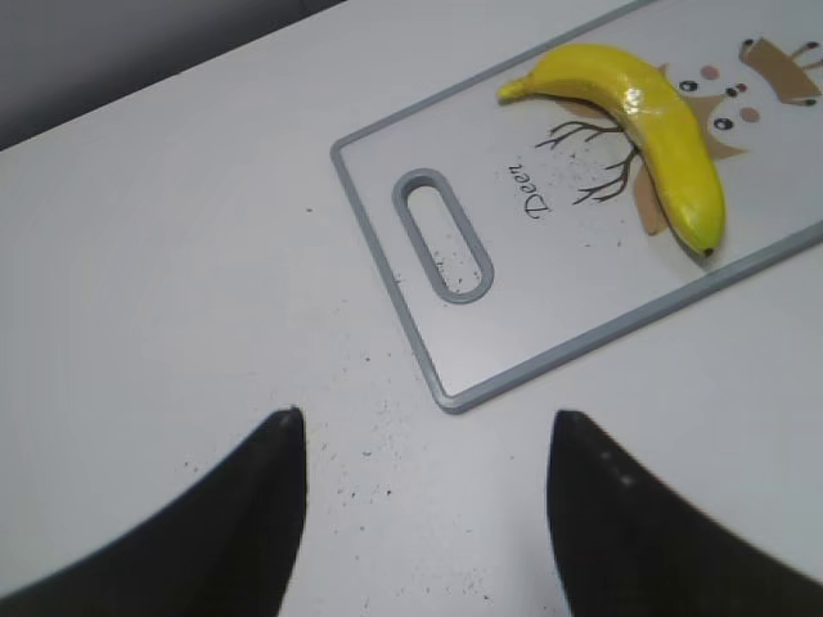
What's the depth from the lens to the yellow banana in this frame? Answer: Maybe 0.393 metres.
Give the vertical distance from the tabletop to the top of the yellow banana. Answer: Its top is 0.041 metres up.
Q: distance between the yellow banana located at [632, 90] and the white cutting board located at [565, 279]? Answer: roughly 0.125 metres
